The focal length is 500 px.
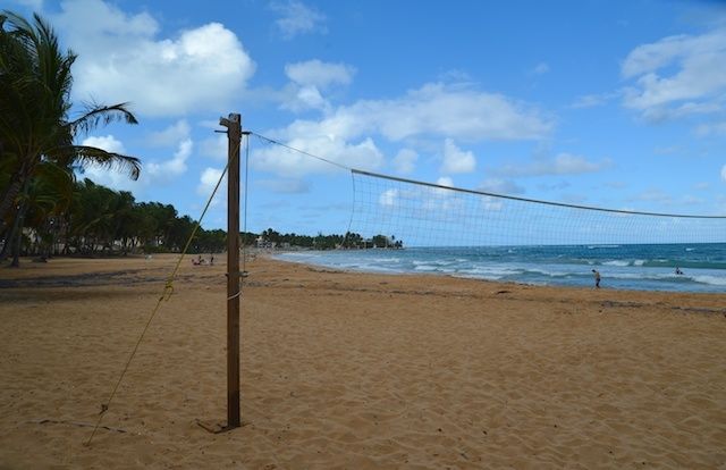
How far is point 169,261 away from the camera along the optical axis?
117ft

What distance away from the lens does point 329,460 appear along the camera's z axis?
10.2ft

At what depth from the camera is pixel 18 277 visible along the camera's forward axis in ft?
54.0

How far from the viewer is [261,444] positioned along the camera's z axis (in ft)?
10.9

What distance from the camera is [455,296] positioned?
1239 cm

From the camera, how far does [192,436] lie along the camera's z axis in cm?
339

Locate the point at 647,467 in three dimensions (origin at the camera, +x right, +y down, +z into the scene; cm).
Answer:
(177, 144, 313)

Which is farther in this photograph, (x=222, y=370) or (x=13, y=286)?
(x=13, y=286)

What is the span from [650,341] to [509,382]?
10.2 ft

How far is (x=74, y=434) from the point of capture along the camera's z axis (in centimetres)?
335

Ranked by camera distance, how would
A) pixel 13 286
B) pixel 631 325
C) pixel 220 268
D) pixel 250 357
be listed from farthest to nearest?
pixel 220 268
pixel 13 286
pixel 631 325
pixel 250 357

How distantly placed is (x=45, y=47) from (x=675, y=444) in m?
11.9

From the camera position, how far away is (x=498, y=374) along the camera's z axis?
16.8ft

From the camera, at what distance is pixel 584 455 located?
327 centimetres

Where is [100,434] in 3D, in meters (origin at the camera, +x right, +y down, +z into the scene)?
(-1.76, 1.34, 3.37)

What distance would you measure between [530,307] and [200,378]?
761cm

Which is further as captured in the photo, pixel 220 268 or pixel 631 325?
pixel 220 268

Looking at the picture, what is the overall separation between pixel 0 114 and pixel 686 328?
12612 mm

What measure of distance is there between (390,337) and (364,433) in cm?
345

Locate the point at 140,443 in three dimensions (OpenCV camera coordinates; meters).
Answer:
(-1.45, 1.35, 3.26)

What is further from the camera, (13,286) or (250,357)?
(13,286)

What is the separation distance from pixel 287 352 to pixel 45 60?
329 inches

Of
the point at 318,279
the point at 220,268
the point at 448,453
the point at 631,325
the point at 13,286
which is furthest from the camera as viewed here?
the point at 220,268
